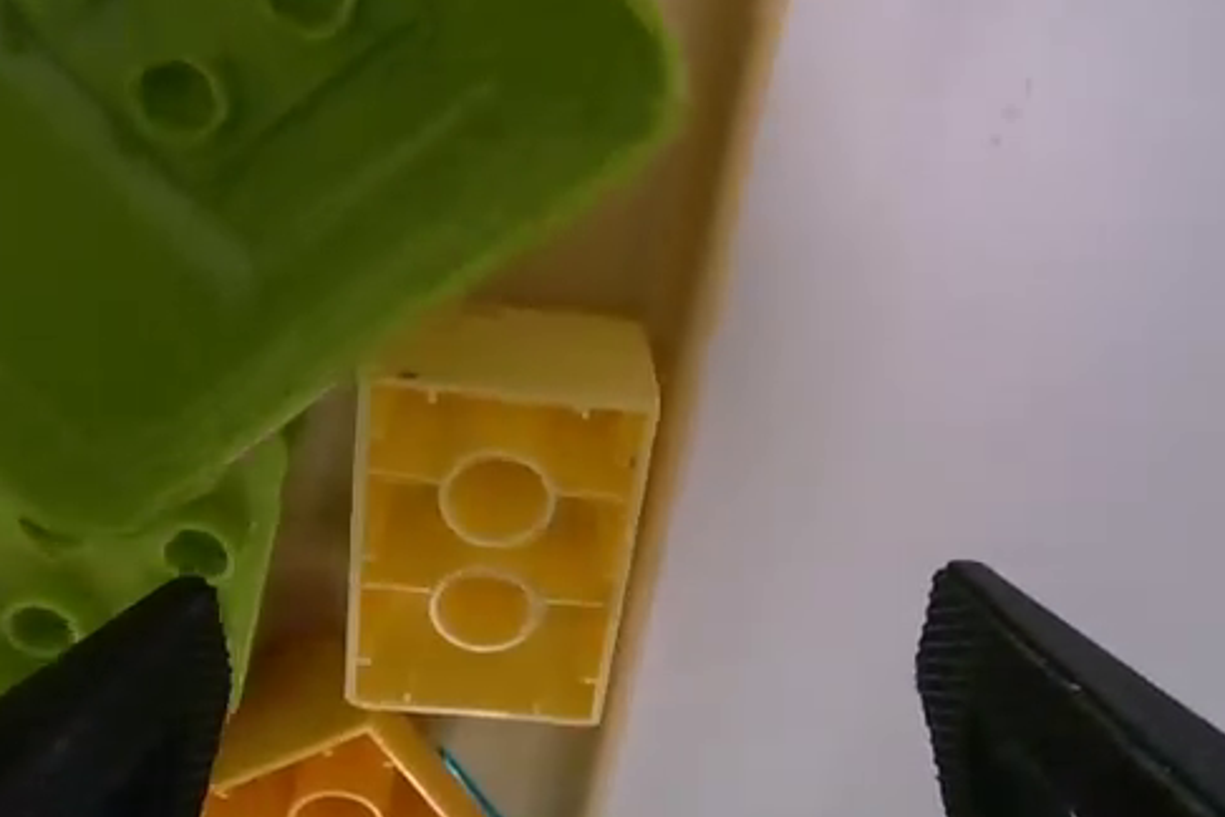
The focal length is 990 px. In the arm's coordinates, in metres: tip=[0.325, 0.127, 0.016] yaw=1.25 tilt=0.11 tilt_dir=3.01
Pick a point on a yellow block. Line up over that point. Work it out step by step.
Yellow block: at (497, 520)
Spot straight below the gripper: (571, 501)
Offset right in the image ≈ -0.009 m
Offset up in the image ≈ -0.003 m
Image right, in the arm's axes = (cos(yaw), sin(yaw)) = (cos(1.25), sin(1.25)) = (0.315, 0.949)
Image up, in the arm's axes = (-sin(yaw), cos(yaw)) = (-0.949, 0.315)
Move = offset right × image right + offset up × image up = -0.009 × (0.315, 0.949) + (-0.003) × (-0.949, 0.315) = (0.000, -0.009) m
Target = tip + move = (0.325, 0.127) + (0.000, -0.009) = (0.325, 0.118) m
Distance to move = √(0.000² + (-0.009)²) = 0.009 m
Already lined up (within 0.02 m)? 0.009 < 0.02, so yes
